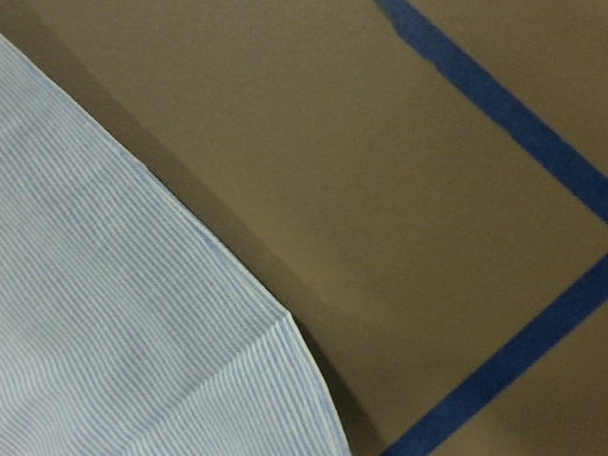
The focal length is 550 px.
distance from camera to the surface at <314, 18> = 19.2cm.
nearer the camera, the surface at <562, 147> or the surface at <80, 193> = The surface at <562, 147>.
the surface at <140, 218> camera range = 20.7cm.
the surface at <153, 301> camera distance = 20.5cm.
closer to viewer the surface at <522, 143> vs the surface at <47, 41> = The surface at <522, 143>.
